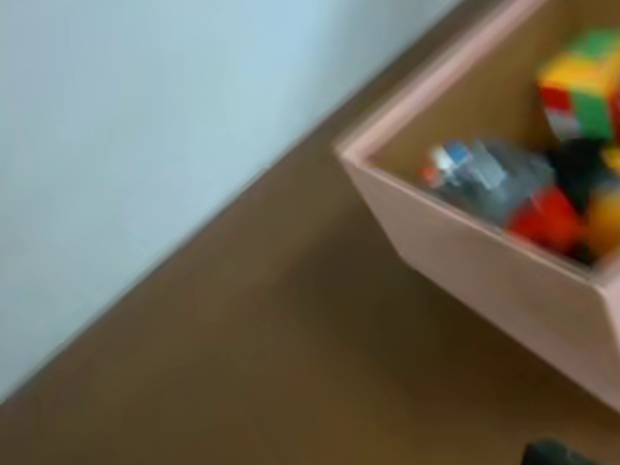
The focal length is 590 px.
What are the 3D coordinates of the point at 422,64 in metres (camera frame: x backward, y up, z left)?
(-0.608, 0.164, -0.108)

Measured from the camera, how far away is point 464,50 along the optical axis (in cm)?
38.3

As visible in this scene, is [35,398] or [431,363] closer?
[431,363]

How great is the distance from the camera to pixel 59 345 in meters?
0.597

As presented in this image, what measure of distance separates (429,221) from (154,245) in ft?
1.217

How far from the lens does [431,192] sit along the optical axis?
0.354 metres

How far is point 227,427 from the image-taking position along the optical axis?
0.407 meters

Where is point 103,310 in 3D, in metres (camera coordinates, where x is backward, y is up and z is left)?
(-0.607, -0.083, 0.220)

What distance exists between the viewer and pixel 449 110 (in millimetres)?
386

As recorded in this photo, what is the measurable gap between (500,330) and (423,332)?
0.047 meters

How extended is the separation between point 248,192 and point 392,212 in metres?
0.290

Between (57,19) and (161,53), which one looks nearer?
(57,19)

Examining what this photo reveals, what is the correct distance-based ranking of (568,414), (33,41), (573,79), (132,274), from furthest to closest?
(132,274) > (33,41) > (573,79) > (568,414)

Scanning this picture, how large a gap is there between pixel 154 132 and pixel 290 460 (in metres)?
0.345

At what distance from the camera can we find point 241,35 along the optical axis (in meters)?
0.574

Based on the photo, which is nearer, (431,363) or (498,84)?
(431,363)

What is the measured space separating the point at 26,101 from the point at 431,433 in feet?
1.403

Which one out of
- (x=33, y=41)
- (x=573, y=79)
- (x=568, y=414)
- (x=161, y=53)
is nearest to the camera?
(x=568, y=414)

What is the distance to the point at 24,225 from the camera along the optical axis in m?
0.539

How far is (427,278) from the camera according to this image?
0.410 metres

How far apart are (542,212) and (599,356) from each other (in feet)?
0.290

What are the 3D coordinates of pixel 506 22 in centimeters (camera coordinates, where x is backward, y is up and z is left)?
(-38.5, 12.8, -11.8)

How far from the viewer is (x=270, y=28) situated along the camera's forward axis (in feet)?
1.922
